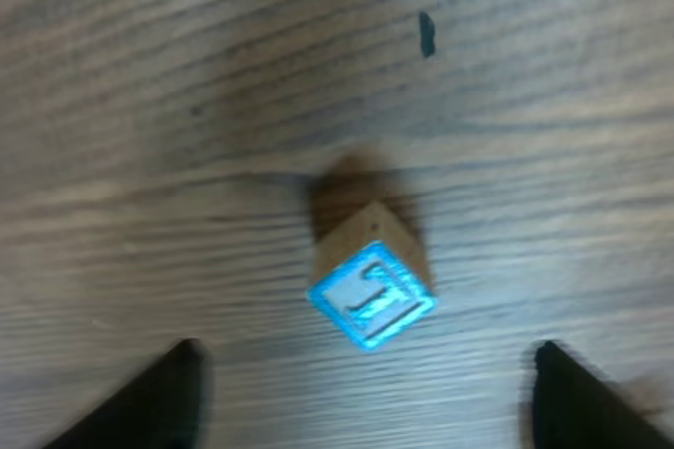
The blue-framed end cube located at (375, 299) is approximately 30 millimetres in width.
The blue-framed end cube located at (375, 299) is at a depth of 164 millimetres.
